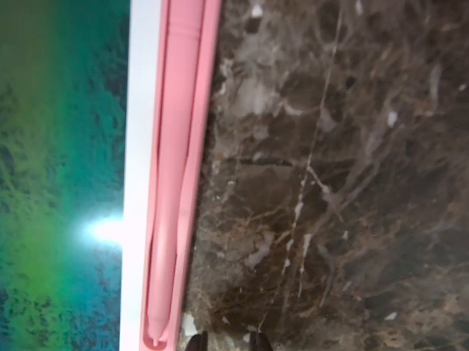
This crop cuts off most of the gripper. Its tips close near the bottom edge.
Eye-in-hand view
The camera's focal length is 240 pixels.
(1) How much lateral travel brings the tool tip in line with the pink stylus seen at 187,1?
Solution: 1.2 centimetres left
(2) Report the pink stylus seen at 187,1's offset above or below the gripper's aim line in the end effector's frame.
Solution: 10.5 centimetres up
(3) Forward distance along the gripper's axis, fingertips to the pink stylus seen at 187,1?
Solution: 2.1 centimetres
